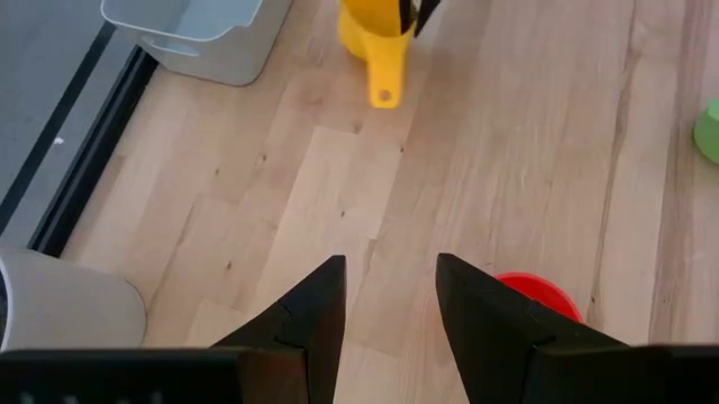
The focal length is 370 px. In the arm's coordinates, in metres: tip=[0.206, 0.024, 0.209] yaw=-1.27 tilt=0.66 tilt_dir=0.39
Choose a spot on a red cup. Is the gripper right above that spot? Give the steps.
Red cup: at (528, 284)
Going straight down, the gripper lands at: (392, 302)
Offset right in the picture: about 0.110 m
Offset up in the picture: about 0.013 m
Picture right, in the arm's axes = (cos(yaw), sin(yaw)) = (cos(-1.27), sin(-1.27)) = (0.296, -0.955)
Picture up, in the arm's axes = (-sin(yaw), cos(yaw)) = (0.955, 0.296)
Move = offset right * picture right + offset up * picture up = 0.110 * (0.296, -0.955) + 0.013 * (0.955, 0.296) = (0.045, -0.101) m
Goal = tip + move = (0.206, 0.024) + (0.045, -0.101) = (0.251, -0.077) m
Length of the move = sqrt(0.045^2 + (-0.101)^2) = 0.111 m
Lined up (within 0.02 m)? 0.111 >= 0.02, so no
